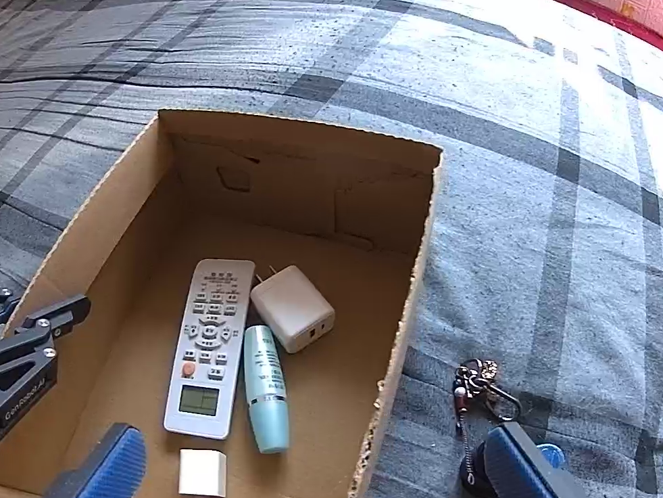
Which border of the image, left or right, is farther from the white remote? right
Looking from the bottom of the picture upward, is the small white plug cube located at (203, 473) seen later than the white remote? no
